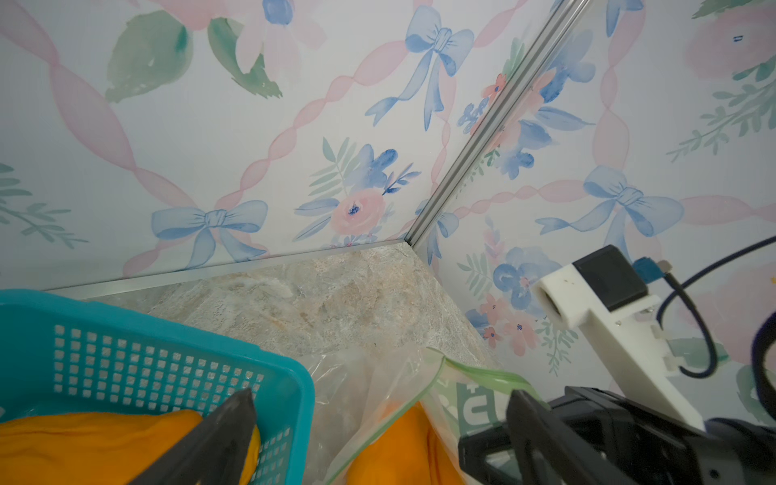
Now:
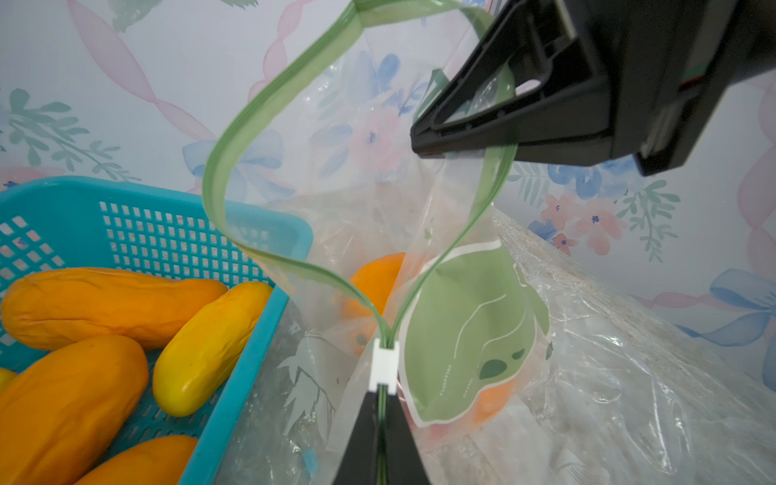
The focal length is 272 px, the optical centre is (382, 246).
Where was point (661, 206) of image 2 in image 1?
[565, 337]
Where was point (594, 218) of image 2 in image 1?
[519, 326]
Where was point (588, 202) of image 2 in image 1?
[517, 312]
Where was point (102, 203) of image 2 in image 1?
[59, 326]
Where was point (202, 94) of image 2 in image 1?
[194, 166]
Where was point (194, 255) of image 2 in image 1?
[169, 384]
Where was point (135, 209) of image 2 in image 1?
[106, 337]
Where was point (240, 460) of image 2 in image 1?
out of view
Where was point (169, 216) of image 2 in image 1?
[149, 349]
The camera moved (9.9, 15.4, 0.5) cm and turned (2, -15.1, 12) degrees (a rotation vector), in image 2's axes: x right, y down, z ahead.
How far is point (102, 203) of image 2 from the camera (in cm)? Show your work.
Match in image 1: (59, 326)
Lens distortion: small
Without the rotation = (59, 326) rotated by (-2, 15.1, -12) degrees = (208, 364)
Disparity in y = 364 - 203 = 161 px
Pixels from centre = 364 - 246 = 118 px
Depth = (focal length * move down - pixels from centre * move ahead) / disparity = (272 * 15.4 - 118 * 0.5) / 161 = (4188.8 - 59) / 161 = 4129.8 / 161 = 25.7 cm
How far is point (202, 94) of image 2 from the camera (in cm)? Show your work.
Match in image 1: (194, 166)
Lens distortion: small, but non-square pixels can throw off triangulation
Estimated depth ~ 36.6 cm
